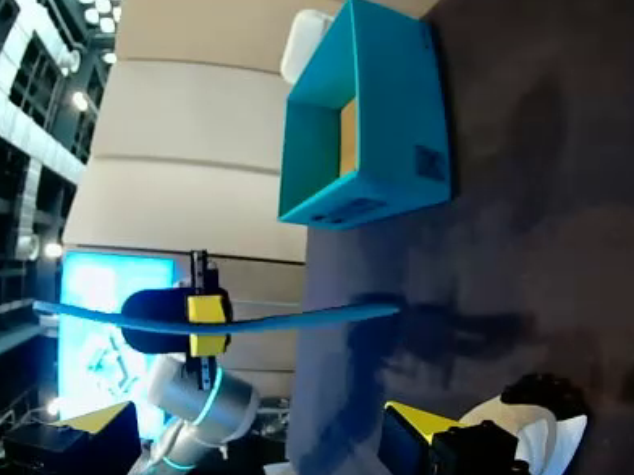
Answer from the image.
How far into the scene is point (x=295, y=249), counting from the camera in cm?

I'd say 209 centimetres.

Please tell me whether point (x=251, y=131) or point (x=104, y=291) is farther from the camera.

It would be point (x=251, y=131).

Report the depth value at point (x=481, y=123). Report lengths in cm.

Looks like 37 centimetres.

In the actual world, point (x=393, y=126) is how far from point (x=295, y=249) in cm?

My estimate is 172 centimetres.

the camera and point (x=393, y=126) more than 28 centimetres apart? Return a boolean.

True

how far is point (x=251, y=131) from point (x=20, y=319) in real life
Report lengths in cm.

I get 521 centimetres.

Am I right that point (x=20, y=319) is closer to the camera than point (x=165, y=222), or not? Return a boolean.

False

